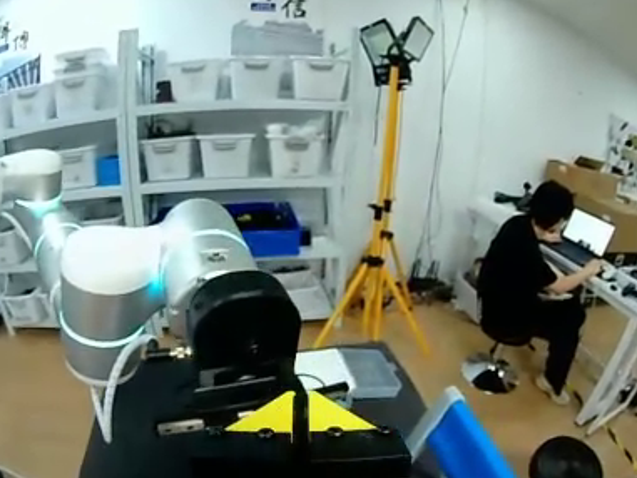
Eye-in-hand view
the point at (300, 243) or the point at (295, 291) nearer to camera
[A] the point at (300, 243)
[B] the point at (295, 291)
[A]
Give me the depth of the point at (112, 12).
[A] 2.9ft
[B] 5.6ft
[B]
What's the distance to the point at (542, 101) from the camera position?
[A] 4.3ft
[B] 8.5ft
[B]
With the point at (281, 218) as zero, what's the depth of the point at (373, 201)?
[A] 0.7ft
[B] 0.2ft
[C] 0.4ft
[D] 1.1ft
[D]
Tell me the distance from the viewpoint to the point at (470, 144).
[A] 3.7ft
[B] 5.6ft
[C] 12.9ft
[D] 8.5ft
[D]
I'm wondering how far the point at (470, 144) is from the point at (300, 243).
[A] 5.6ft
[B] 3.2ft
[A]
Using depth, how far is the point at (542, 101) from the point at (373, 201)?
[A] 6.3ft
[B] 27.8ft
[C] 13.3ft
[A]
